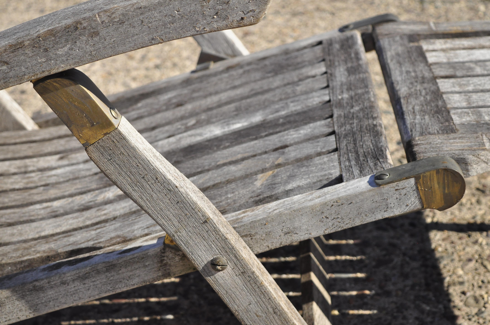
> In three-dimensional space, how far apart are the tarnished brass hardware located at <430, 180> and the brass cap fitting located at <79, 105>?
0.304 m
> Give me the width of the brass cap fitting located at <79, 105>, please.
0.038 m
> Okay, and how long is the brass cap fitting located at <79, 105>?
0.066 m
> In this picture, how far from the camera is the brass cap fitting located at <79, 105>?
0.470 m
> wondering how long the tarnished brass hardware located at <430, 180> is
0.079 m
